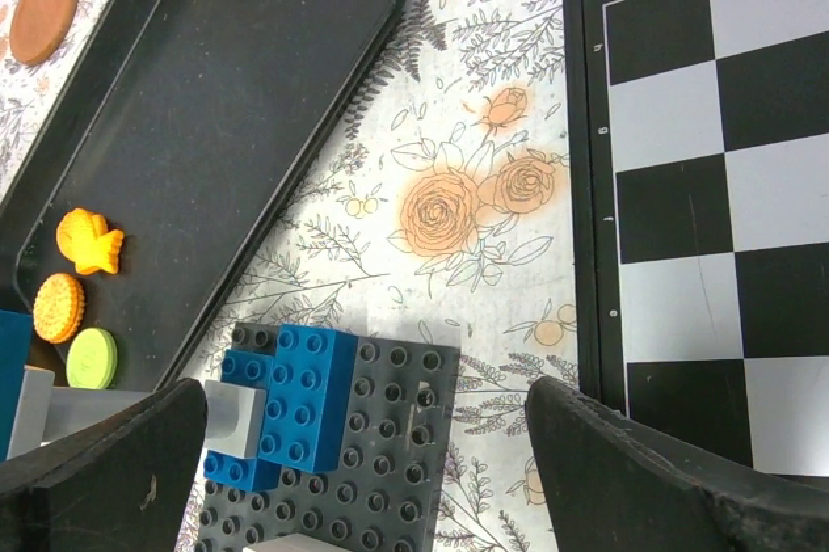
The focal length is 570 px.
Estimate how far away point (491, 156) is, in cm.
25.9
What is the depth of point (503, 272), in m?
0.25
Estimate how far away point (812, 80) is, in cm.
18.3
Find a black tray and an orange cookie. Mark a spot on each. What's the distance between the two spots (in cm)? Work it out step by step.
Black tray: pixel (202, 101), depth ≈ 36.6 cm
Orange cookie: pixel (59, 300), depth ≈ 38.9 cm
Difference in the image plane ≈ 16.6 cm
Depth difference = 38.9 − 36.6 = 2.3 cm
Straight-line distance = √(difference in the image plane² + depth difference²) = √(16.6² + 2.3²) = 16.8 cm
